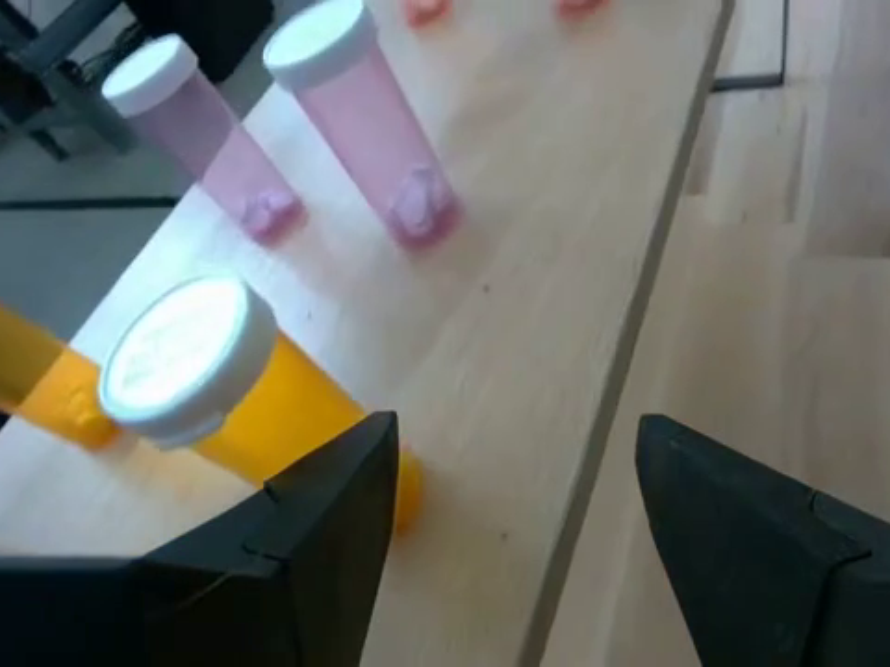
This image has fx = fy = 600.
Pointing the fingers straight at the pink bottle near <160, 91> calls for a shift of 10 cm left and 6 cm up.
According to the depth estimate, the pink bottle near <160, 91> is 17 cm from the camera.
